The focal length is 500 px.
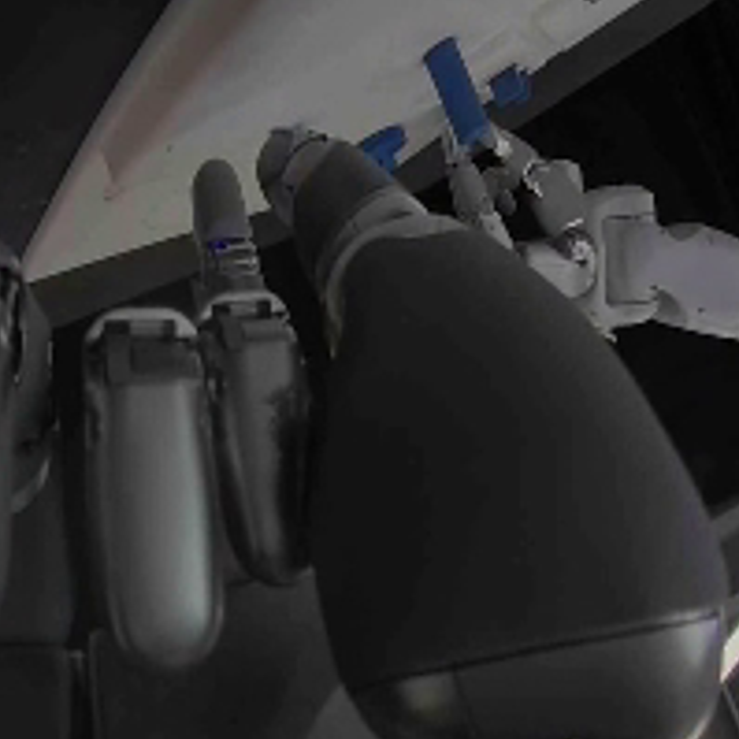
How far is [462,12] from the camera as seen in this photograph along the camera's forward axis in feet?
0.579

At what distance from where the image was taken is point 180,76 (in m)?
0.114

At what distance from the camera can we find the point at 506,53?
0.289 metres

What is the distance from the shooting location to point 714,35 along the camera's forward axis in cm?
106.9

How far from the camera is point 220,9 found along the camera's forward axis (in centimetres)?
10.1

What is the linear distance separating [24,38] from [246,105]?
0.240 feet

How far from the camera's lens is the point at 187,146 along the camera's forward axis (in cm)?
15.1

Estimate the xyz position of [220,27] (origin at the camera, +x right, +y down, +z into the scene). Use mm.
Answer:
(-35, -64, 103)

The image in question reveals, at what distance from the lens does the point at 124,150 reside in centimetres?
13.3

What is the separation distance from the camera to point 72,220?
0.180 metres

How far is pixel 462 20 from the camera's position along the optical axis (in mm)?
185

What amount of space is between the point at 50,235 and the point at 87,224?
2.1 centimetres

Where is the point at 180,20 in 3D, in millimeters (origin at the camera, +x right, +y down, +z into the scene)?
(-48, -69, 106)

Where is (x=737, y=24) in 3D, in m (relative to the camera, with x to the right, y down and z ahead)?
(1.031, -0.712, 1.019)

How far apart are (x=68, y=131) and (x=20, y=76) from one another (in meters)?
0.034
